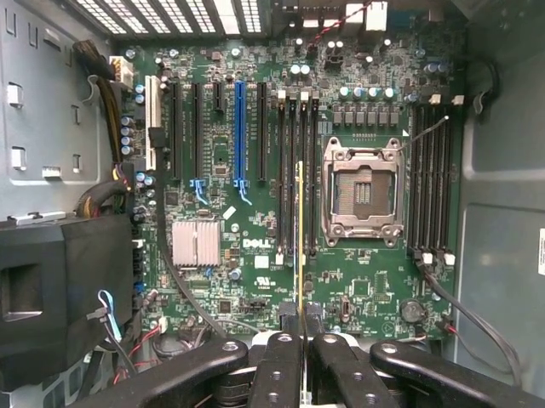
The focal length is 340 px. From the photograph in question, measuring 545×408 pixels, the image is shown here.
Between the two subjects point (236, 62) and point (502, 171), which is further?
point (236, 62)

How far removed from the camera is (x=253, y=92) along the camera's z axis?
315mm

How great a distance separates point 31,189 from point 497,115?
35.1 centimetres

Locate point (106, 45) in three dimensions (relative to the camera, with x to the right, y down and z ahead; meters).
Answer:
(-0.152, -0.150, 0.305)

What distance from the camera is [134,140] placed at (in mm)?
321

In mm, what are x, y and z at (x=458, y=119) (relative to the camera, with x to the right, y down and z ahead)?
(174, -83, 310)

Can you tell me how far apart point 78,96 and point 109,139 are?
2.12 inches

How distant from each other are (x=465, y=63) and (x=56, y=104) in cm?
34.5

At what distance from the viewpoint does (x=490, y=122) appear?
0.278m

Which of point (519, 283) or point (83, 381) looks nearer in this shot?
point (519, 283)

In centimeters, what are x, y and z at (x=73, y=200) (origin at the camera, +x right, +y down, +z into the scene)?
(-15.5, -0.6, 26.1)

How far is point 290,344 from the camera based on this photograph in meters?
0.104

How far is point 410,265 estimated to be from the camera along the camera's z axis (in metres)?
0.322

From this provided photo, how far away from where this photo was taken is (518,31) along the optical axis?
0.242 metres

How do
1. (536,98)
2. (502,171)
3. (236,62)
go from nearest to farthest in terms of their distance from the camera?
(536,98) < (502,171) < (236,62)

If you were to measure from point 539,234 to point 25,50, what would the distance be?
1.162ft

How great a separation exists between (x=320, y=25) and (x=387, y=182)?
15.3cm

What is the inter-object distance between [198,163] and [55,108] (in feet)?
0.395

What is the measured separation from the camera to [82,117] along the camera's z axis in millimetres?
272

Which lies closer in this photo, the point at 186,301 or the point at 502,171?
the point at 502,171

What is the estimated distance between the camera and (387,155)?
310 mm

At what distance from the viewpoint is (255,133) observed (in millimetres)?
317

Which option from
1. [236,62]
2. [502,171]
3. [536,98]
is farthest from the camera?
[236,62]
